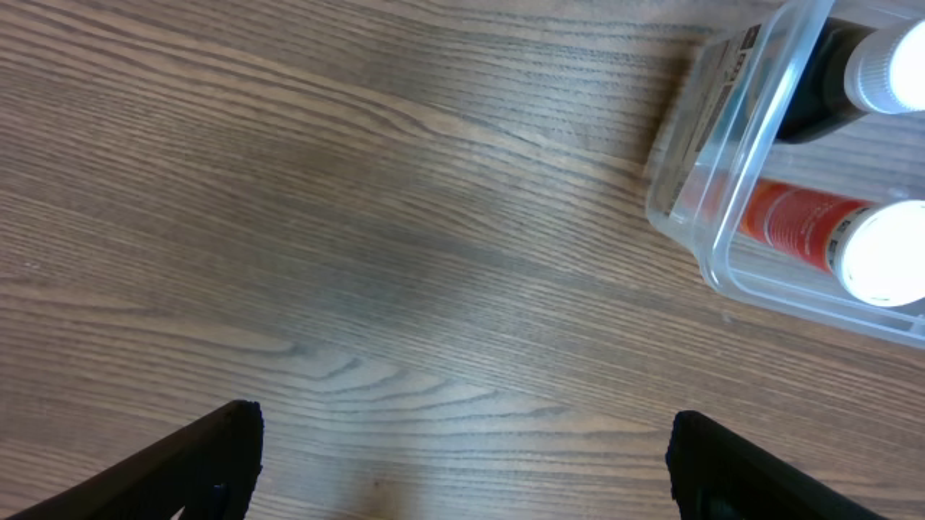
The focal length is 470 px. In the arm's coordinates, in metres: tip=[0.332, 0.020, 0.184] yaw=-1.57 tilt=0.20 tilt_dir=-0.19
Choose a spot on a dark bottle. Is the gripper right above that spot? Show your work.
Dark bottle: at (862, 78)
Spot straight below the gripper: (450, 235)
Gap right in the image ≈ 0.144 m
Gap up in the image ≈ 0.078 m
Image right, in the arm's axes = (cos(yaw), sin(yaw)) = (cos(-1.57), sin(-1.57)) = (0.001, -1.000)
Image up, in the arm's axes = (-sin(yaw), cos(yaw)) = (1.000, 0.001)
Move = gap right · image right + gap up · image up = 0.144 · (0.001, -1.000) + 0.078 · (1.000, 0.001) = (0.078, -0.144) m
New position = tip + move = (0.332, 0.020) + (0.078, -0.144) = (0.410, -0.124) m
Distance to move = √(0.078² + (-0.144)²) = 0.164 m
Lined up (within 0.02 m)? 0.164 ≥ 0.02, so no
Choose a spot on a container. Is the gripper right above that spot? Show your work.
Container: at (717, 152)
Spot straight below the gripper: (450, 235)
Gap right in the image ≈ 0.112 m
Gap up in the image ≈ 0.052 m
Image right, in the arm's axes = (cos(yaw), sin(yaw)) = (cos(-1.57), sin(-1.57)) = (0.001, -1.000)
Image up, in the arm's axes = (-sin(yaw), cos(yaw)) = (1.000, 0.001)
Move = gap right · image right + gap up · image up = 0.112 · (0.001, -1.000) + 0.052 · (1.000, 0.001) = (0.052, -0.112) m
New position = tip + move = (0.332, 0.020) + (0.052, -0.112) = (0.384, -0.092) m
Distance to move = √(0.052² + (-0.112)²) = 0.123 m
Lined up (within 0.02 m)? 0.123 ≥ 0.02, so no
